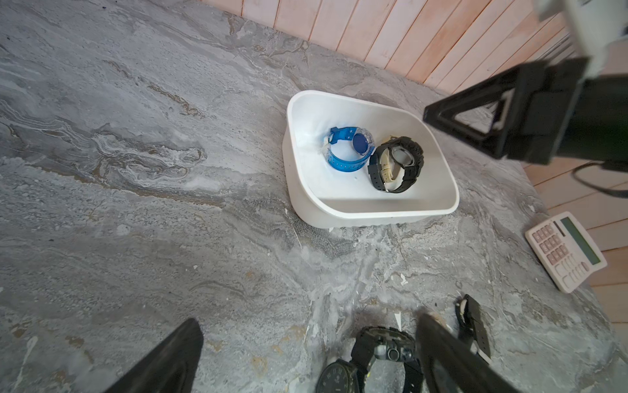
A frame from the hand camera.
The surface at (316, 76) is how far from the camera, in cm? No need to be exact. roughly 40 cm
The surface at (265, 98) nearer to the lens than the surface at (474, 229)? yep
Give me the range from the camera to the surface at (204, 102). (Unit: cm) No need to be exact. roughly 28 cm
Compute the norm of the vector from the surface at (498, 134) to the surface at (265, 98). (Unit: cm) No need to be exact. roughly 28 cm
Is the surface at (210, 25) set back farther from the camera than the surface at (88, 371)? yep
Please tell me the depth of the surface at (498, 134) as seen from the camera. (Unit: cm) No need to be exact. roughly 18 cm
